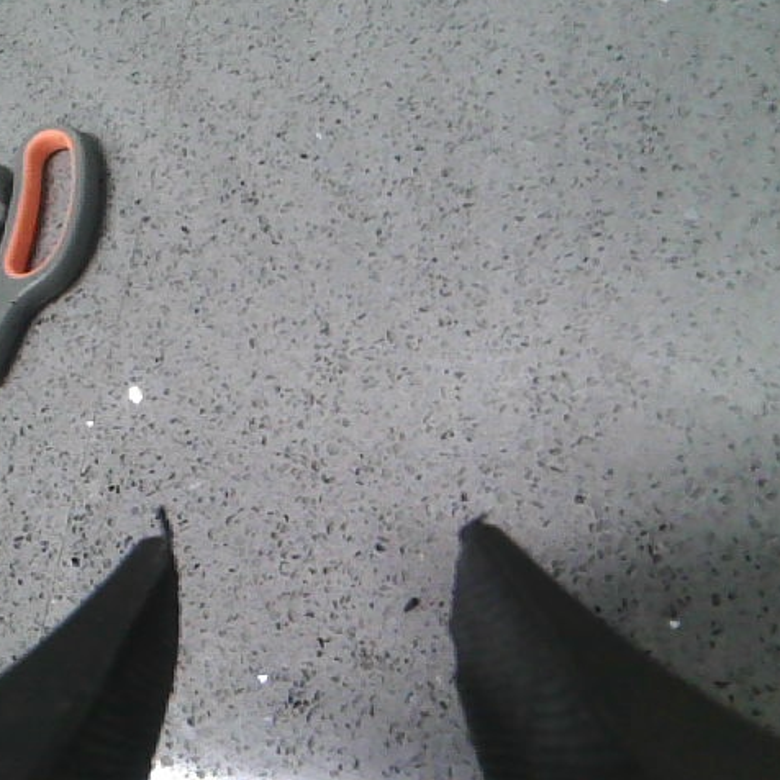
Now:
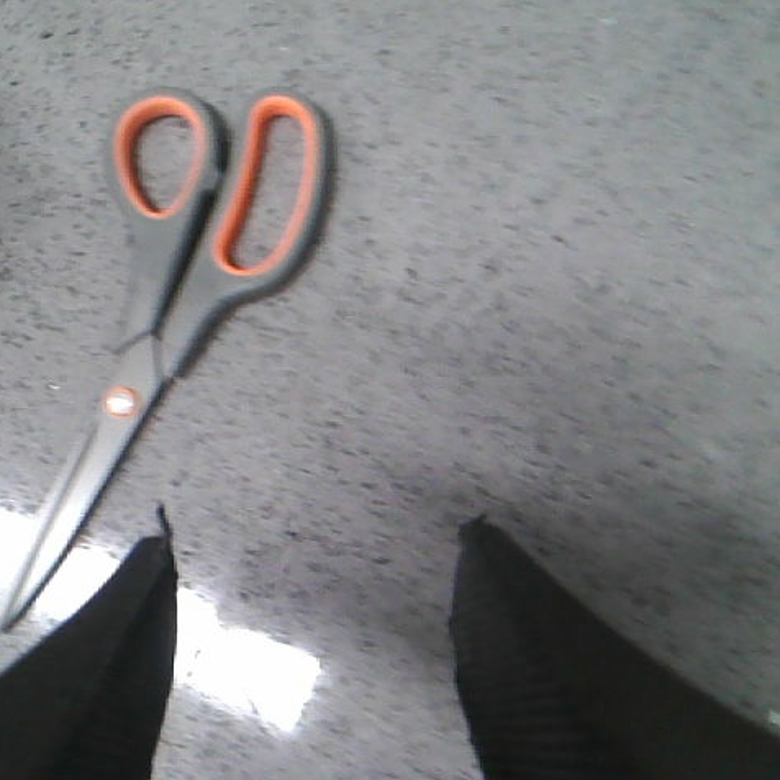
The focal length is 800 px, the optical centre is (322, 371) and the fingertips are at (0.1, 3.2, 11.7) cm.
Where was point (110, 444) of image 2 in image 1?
out of view
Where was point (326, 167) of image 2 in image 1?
[99, 174]
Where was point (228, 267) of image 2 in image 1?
[18, 275]
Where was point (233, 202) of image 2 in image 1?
[16, 222]
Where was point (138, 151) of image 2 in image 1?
out of view
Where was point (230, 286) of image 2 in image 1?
[21, 289]
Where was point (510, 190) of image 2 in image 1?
[256, 135]
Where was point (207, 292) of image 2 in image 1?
[3, 300]
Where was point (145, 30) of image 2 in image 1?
out of view
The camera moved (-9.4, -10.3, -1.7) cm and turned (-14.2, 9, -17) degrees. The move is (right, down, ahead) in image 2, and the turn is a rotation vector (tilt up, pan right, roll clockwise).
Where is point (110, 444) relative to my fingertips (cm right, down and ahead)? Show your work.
Match in image 1: out of view, so can't triangulate
Estimated depth ≈ 25.8 cm
Right of the camera = (x - centre x) * depth / focal length = (110 - 322) * 25.8 / 800 = -6.8 cm
Down from the camera = (y - centre y) * depth / focal length = (444 - 371) * 25.8 / 800 = 2.4 cm
From the fingertips = (right, down, depth) - fingertips = (-6.8, 2.4, 25.8) - (0.1, 3.2, 11.7) = (-6.9, -0.8, 14.1) cm
Between the fingers? no
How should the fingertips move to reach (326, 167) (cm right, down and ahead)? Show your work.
Match in image 1: (99, 174)
Lens distortion: small
With the camera's turn undone = (99, 174) rotated by (14.2, -9, 17) degrees = (36, -162)
Parallax in y = -162 - 167 = -329 px
Pixels from centre = -162 - 371 = -533 px
Depth = (focal length * move down - pixels from centre * move ahead) / parallax = (800 * (-10.3) - (-533) * (-1.7)) / (-329) = (-8240 - 906.1) / (-329) = -9146.1 / (-329) = 27.8 cm
Right of the camera = (x - centre x) * depth / focal length = (326 - 322) * 27.8 / 800 = 0.1 cm
Down from the camera = (y - centre y) * depth / focal length = (167 - 371) * 27.8 / 800 = -7.1 cm
From the fingertips = (right, down, depth) - fingertips = (0.1, -7.1, 27.8) - (0.1, 3.2, 11.7) = (0.0, -10.3, 16.1) cm
Between the fingers? no
